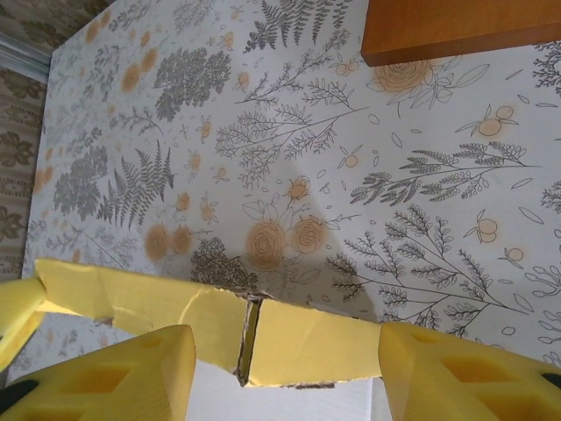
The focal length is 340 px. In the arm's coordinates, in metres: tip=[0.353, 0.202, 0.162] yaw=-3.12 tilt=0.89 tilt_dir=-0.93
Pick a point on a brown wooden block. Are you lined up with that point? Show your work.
Brown wooden block: at (457, 26)
Spot straight below the gripper: (356, 327)
Gap right in the picture ≈ 0.044 m
Gap up in the picture ≈ 0.169 m
Picture right, in the arm's axes = (cos(yaw), sin(yaw)) = (cos(-3.12), sin(-3.12)) = (-1.000, -0.022)
Picture up, in the arm's axes = (-sin(yaw), cos(yaw)) = (0.022, -1.000)
Move = gap right × picture right + gap up × picture up = 0.044 × (-1.000, -0.022) + 0.169 × (0.022, -1.000) = (-0.040, -0.170) m
New position = tip + move = (0.353, 0.202) + (-0.040, -0.170) = (0.313, 0.032) m
Distance to move = √((-0.040)² + (-0.170)²) = 0.175 m
Lined up (within 0.02 m)? 0.175 ≥ 0.02, so no
